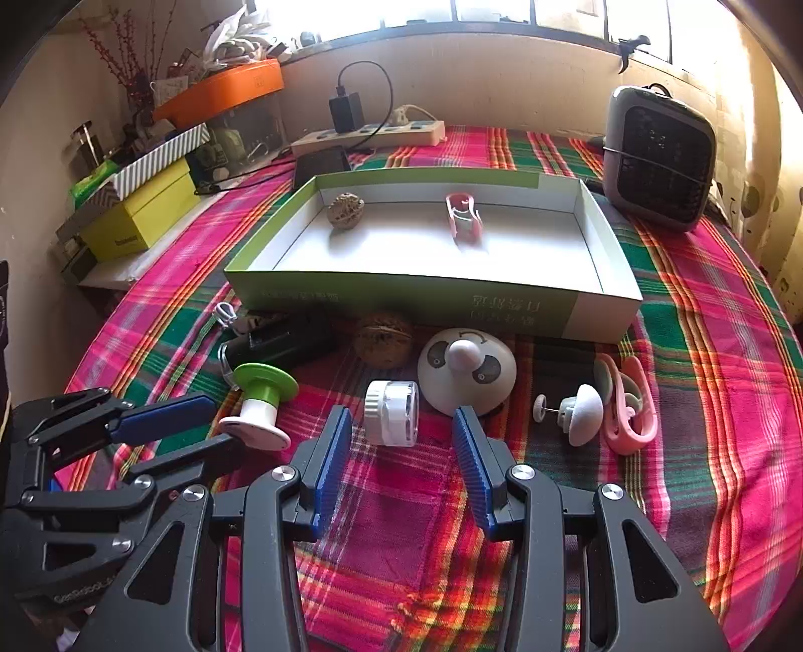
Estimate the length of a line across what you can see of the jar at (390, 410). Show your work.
Real size: about 2.6 cm
Edge pixels: (389, 446), (392, 380)
Size in the image = sqrt((392 - 389)^2 + (446 - 380)^2) = 66 px
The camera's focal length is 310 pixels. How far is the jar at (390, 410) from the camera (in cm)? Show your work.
Distance from the camera = focal length * real size / size in the image = 310 * 2.6 / 66 = 12.2 cm
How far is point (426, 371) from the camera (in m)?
0.137
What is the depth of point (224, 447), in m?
0.104
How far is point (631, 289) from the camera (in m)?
0.126
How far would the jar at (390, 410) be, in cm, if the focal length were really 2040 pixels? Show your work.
Distance from the camera = focal length * real size / size in the image = 2040 * 2.6 / 66 = 80.4 cm
